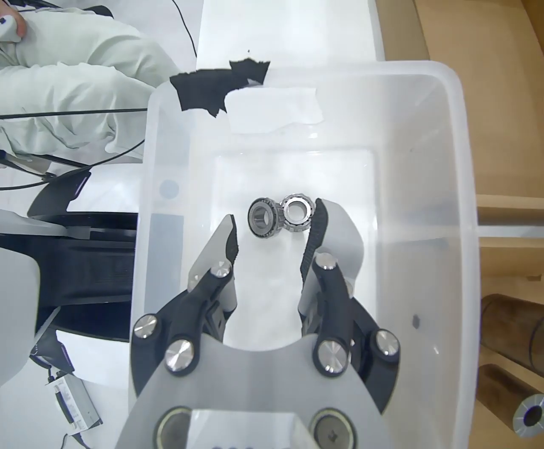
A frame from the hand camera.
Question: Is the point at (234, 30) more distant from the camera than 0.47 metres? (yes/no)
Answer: no

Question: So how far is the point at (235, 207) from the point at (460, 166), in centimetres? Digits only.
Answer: 17.9

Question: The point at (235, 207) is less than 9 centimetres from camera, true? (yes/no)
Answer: no

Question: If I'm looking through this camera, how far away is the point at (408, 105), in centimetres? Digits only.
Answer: 13.5

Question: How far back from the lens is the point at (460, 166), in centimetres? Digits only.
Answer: 10.2

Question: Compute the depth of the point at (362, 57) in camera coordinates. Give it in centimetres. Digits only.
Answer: 21.5

